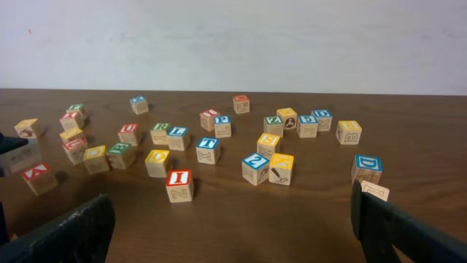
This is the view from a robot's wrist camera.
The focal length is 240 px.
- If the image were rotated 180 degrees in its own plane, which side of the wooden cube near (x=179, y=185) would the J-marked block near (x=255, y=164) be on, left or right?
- Left.
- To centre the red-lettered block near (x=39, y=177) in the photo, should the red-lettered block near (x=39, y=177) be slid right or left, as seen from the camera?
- Right.
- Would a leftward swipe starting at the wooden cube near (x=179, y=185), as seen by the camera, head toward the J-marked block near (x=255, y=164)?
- No.
